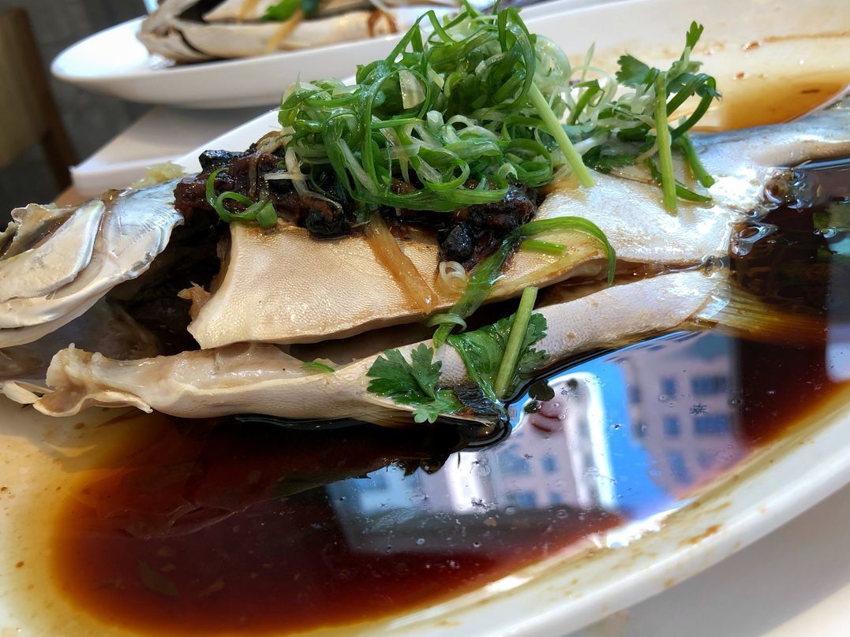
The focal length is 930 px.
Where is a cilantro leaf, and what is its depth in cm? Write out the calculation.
Pixel: (494, 348)
Edge pixels: (464, 362), (544, 337)
Apparent size = √((544 - 464)² + (362 - 337)²) = 84 px
Actual size ≈ 2.5 cm
Depth = focal length × actual size / apparent size = 930 × 2.5 / 84 = 27.7 cm
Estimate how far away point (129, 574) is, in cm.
26.0
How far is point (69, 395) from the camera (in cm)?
28.0
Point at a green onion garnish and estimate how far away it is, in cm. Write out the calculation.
Pixel: (439, 117)
Edge pixels: (288, 150), (567, 89)
Apparent size = √((567 - 288)² + (150 - 89)²) = 286 px
Actual size ≈ 9.0 cm
Depth = focal length × actual size / apparent size = 930 × 9.0 / 286 = 29.3 cm
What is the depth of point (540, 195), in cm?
30.5
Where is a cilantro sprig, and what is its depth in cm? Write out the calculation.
Pixel: (649, 119)
Edge pixels: (628, 165), (693, 24)
Apparent size = √((693 - 628)² + (165 - 24)²) = 155 px
Actual size ≈ 5.5 cm
Depth = focal length × actual size / apparent size = 930 × 5.5 / 155 = 33.0 cm
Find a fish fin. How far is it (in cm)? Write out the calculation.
Pixel: (760, 319)
Edge pixels: (701, 309), (825, 333)
Apparent size = √((825 - 701)² + (333 - 309)²) = 126 px
Actual size ≈ 4.0 cm
Depth = focal length × actual size / apparent size = 930 × 4.0 / 126 = 29.5 cm
